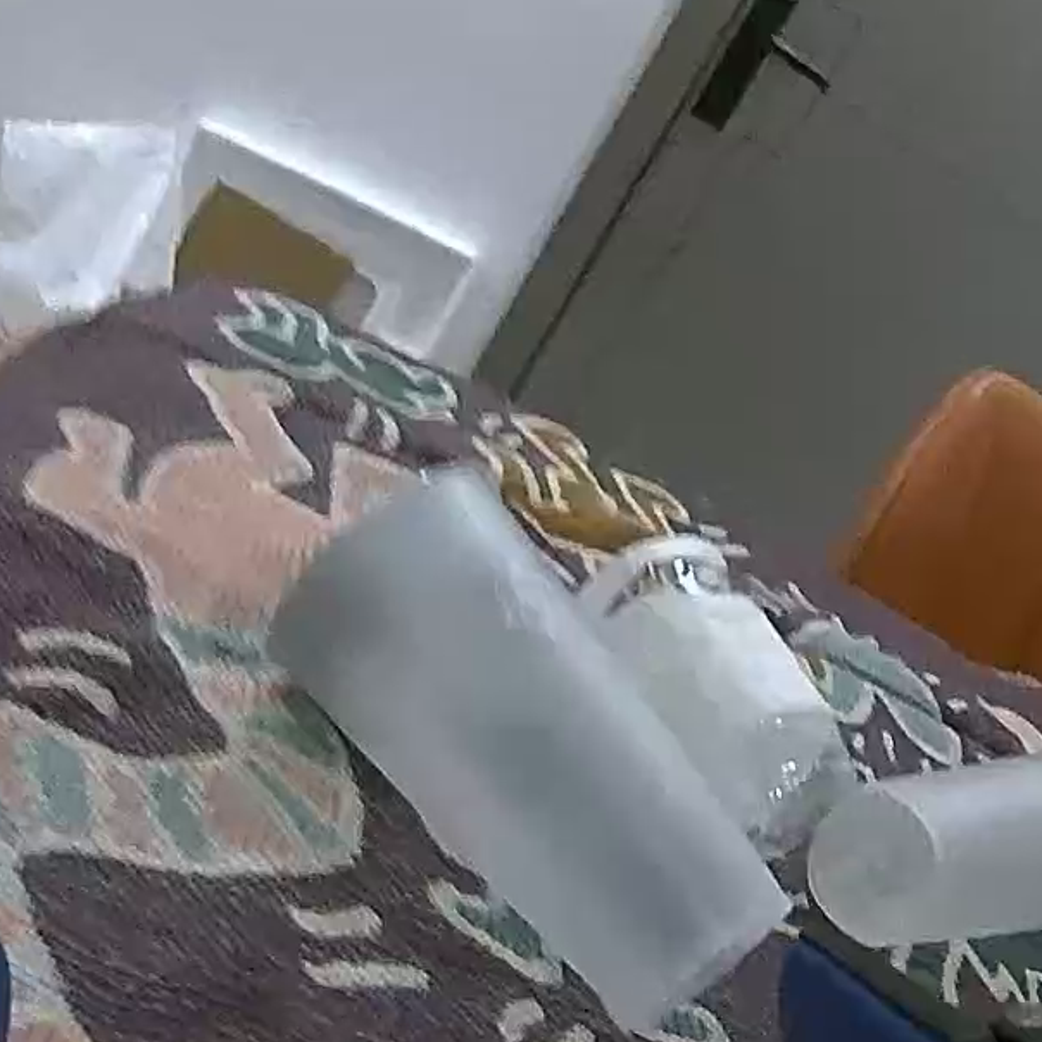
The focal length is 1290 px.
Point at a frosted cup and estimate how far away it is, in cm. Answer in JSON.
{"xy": [445, 647], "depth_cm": 33.6}
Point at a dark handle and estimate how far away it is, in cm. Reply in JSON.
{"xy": [772, 2], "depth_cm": 160.1}
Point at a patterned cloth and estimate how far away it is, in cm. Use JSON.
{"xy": [4, 703], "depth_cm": 31.8}
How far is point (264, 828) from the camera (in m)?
0.326
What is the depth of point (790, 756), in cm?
38.8
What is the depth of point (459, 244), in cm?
181.2
